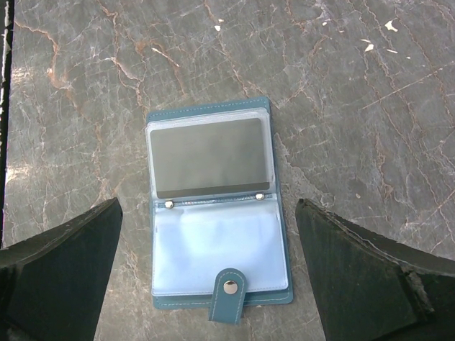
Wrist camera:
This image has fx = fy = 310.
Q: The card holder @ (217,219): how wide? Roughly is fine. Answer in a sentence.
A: I'd put it at 10 centimetres.
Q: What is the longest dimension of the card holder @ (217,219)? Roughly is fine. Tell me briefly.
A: Maybe 16 centimetres.
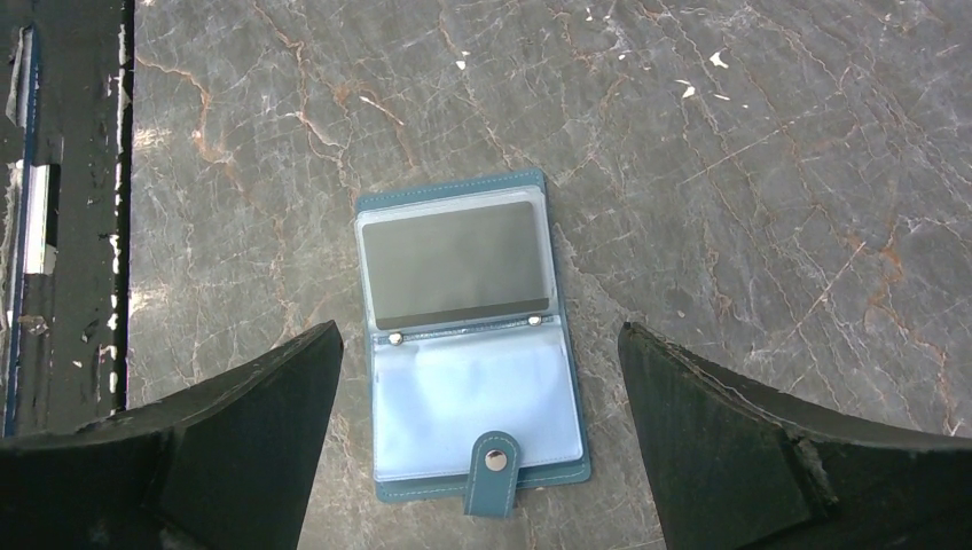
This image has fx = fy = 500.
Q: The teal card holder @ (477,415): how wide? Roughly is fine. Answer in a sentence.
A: I'd put it at 10 centimetres.
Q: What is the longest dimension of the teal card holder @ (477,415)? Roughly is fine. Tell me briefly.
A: Maybe 16 centimetres.
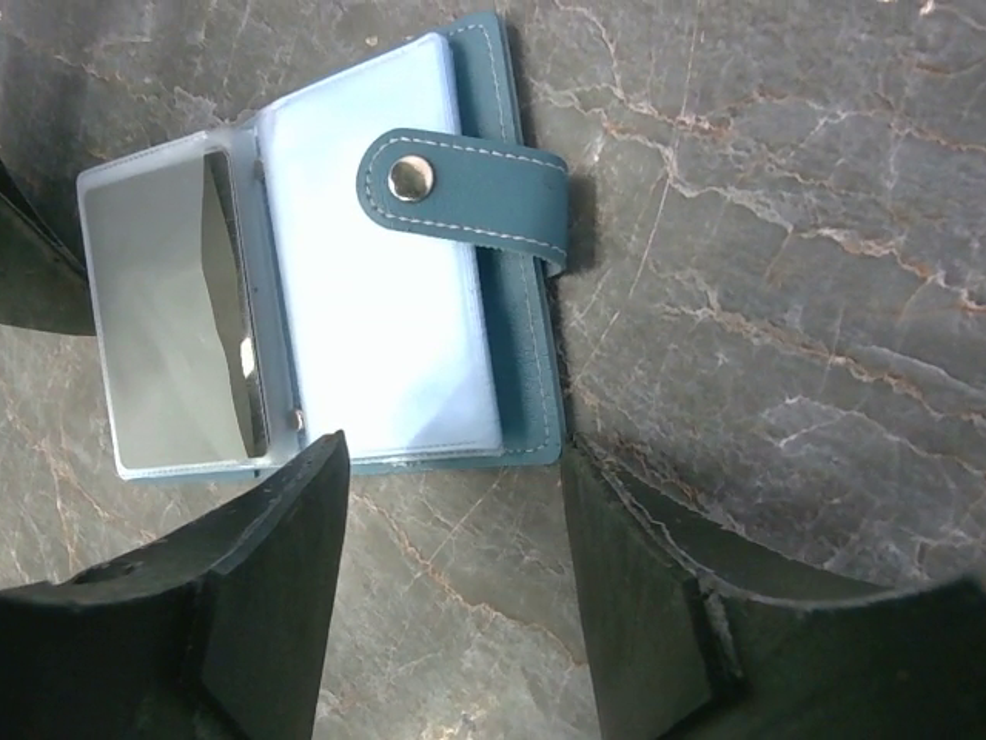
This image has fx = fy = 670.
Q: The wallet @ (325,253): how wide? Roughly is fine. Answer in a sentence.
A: I'd put it at 10 centimetres.
